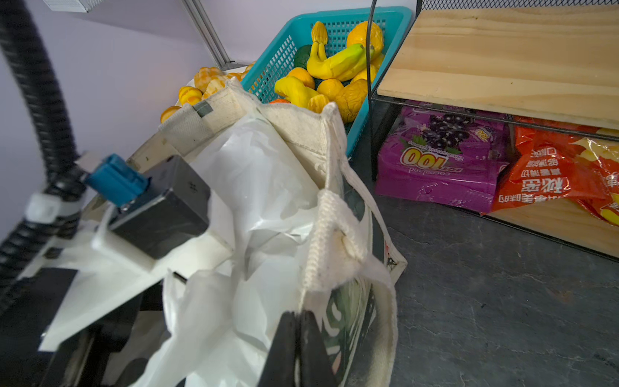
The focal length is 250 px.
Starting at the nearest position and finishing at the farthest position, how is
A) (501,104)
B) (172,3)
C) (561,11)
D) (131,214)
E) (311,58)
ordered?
(131,214)
(501,104)
(561,11)
(311,58)
(172,3)

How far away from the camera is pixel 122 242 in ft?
0.326

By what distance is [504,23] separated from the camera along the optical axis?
0.276m

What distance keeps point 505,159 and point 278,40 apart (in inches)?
17.97

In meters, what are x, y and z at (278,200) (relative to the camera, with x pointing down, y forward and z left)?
(0.003, 0.137, 0.017)

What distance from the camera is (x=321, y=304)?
97mm

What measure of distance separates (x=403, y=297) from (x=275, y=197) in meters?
0.259

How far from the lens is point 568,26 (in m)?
0.252

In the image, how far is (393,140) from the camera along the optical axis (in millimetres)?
344

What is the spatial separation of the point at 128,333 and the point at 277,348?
0.341 ft

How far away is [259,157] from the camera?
0.490 ft

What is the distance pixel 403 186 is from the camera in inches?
12.99

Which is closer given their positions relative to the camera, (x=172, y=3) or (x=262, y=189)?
(x=262, y=189)

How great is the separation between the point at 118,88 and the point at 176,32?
0.708 ft

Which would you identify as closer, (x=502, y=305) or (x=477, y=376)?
(x=477, y=376)

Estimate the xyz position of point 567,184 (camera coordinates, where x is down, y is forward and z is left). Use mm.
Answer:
(-9, 276, -268)

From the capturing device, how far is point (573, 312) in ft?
0.919

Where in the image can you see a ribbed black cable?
[23,45]
